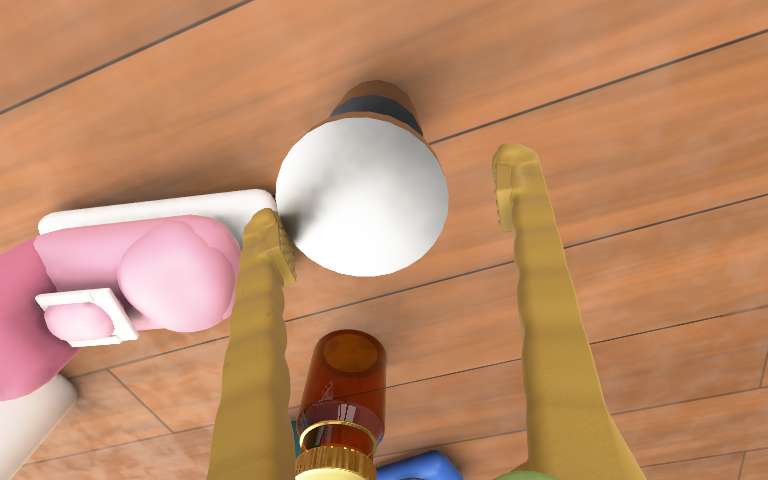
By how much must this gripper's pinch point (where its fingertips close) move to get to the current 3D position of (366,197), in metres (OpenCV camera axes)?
(-0.009, 0.000, -0.013)

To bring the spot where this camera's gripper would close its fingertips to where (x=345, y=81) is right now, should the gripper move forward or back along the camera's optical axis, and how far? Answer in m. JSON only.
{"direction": "forward", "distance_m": 0.112}

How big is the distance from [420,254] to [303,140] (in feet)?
0.240

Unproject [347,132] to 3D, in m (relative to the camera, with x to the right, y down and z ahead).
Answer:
(-0.015, -0.043, 0.145)

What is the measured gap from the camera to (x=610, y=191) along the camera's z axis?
32.5 cm

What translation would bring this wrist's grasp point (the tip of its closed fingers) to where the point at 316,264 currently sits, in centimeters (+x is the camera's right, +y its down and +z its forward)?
(-7.0, 4.4, 19.8)

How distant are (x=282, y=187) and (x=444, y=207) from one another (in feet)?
0.233

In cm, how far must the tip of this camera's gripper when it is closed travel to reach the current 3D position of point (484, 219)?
19.2

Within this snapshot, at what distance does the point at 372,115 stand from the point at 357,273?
0.074 metres

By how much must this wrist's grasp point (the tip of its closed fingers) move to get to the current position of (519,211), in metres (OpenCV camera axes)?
(0.041, 0.010, -0.057)

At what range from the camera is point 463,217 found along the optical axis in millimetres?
341

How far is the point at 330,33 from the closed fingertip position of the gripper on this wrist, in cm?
16.9

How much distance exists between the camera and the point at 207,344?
431 millimetres

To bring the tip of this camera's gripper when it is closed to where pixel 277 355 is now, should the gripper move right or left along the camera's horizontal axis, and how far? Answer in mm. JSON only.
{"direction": "left", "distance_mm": 29}

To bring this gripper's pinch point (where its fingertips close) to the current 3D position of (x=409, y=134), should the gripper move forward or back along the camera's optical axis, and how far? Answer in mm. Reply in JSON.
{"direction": "back", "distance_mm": 27}

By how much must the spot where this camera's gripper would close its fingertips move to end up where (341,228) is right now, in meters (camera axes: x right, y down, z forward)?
(-0.021, 0.013, -0.005)

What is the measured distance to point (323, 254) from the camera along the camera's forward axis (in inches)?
6.86

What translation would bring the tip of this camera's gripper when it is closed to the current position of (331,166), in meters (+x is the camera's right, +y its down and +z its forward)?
(-0.024, -0.012, -0.020)

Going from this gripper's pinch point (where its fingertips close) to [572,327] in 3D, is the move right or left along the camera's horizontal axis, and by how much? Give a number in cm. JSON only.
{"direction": "right", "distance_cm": 3.6}

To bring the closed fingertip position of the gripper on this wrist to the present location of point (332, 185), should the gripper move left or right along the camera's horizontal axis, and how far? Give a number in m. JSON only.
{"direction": "left", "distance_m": 0.024}
